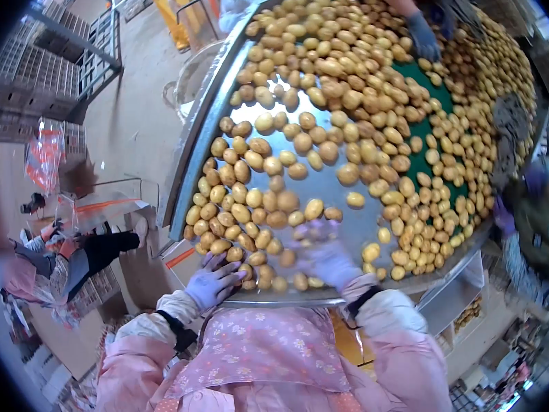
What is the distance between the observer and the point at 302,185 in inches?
21.02

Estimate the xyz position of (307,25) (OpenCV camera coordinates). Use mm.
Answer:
(87, -503, 424)

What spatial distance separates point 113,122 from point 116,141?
0.613 feet

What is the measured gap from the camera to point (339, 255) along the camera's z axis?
1.557 ft

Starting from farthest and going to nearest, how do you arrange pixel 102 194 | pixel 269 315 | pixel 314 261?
pixel 102 194 → pixel 314 261 → pixel 269 315

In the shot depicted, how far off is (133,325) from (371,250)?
0.575m

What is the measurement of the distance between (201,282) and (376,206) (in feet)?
1.599

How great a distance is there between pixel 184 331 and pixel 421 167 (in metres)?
0.735

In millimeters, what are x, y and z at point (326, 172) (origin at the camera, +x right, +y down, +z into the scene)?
(131, -83, 515)

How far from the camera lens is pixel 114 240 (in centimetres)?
123.9

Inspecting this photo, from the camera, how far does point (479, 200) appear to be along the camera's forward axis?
440 millimetres

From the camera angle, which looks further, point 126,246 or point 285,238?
point 126,246

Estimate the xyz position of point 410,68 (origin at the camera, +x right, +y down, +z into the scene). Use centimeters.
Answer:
(40.4, -41.3, 43.5)

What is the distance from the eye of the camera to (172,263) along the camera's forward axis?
70.0 cm

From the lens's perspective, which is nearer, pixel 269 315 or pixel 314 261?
pixel 269 315

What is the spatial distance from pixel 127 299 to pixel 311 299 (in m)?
1.671

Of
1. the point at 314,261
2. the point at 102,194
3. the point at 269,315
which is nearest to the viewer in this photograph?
the point at 269,315

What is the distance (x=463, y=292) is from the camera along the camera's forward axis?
65.2 cm

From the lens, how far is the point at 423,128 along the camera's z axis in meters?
0.446

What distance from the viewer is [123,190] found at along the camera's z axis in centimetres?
123.6

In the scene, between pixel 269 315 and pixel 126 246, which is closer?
pixel 269 315

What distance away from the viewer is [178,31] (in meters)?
0.992

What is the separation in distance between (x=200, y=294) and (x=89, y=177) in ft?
5.037
